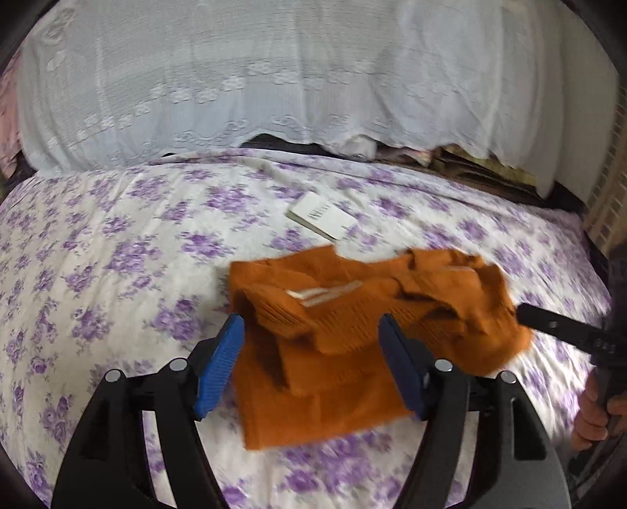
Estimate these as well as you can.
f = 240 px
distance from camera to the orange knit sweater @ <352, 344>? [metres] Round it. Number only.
0.15
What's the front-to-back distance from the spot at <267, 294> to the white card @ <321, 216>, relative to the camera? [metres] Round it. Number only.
0.17
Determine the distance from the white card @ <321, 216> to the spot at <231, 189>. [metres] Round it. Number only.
0.14
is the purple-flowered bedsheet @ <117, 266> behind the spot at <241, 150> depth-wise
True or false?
false
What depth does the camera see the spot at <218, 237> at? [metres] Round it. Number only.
0.27
